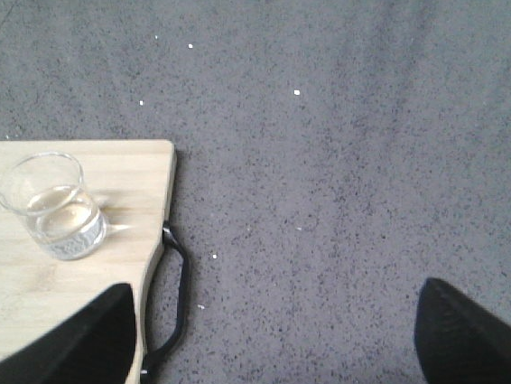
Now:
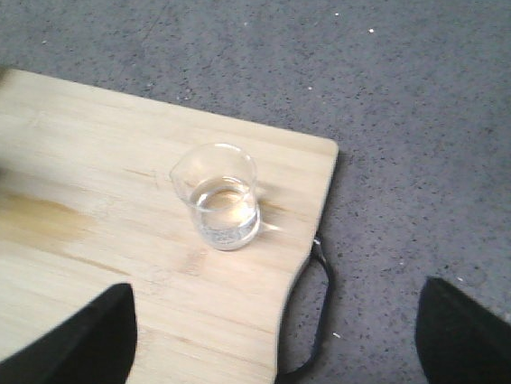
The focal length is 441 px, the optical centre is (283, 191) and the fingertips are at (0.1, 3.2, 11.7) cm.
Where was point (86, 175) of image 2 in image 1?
out of view
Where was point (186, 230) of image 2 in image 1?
[31, 252]
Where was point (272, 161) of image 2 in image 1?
[110, 170]
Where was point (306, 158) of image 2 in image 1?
[144, 160]
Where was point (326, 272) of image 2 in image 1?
[181, 254]
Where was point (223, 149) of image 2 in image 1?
[45, 159]
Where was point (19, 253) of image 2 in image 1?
out of view
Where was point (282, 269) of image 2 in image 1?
[134, 261]
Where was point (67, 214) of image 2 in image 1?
out of view
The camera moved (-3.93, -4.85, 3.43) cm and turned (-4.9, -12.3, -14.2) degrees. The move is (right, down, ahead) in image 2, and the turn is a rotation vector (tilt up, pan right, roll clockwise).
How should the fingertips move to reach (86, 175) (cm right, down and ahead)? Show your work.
Same point in image 1: out of view, so can't triangulate
Depth by eye ≈ 33.2 cm
Right of the camera = (x - centre x) * depth / focal length = (86 - 283) * 33.2 / 441 = -14.8 cm
Down from the camera = (y - centre y) * depth / focal length = (175 - 191) * 33.2 / 441 = -1.2 cm
Offset = (right, down, depth) - fingertips = (-14.8, -1.2, 33.2) - (0.1, 3.2, 11.7) = (-14.9, -4.4, 21.5) cm
Between the fingers? no
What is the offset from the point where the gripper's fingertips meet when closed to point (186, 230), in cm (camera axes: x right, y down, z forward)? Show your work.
Same point in image 1: (31, 252)
Lens distortion: small
Corrected for the turn = (31, 252) rotated by (4.9, 12.3, 14.2) degrees = (142, 164)
Parallax in y = 164 - 230 = -66 px
Pixels from centre = 164 - 191 = -27 px
Depth = (focal length * move down - pixels from centre * move ahead) / parallax = (441 * (-4.85) - (-27) * 3.43) / (-66) = (-2138.85 - (-92.61)) / (-66) = -2046.24 / (-66) = 31.0 cm
Right of the camera = (x - centre x) * depth / focal length = (186 - 283) * 31.0 / 441 = -6.8 cm
Down from the camera = (y - centre y) * depth / focal length = (230 - 191) * 31.0 / 441 = 2.7 cm
Offset = (right, down, depth) - fingertips = (-6.8, 2.7, 31.0) - (0.1, 3.2, 11.7) = (-6.9, -0.5, 19.3) cm
Between the fingers? no
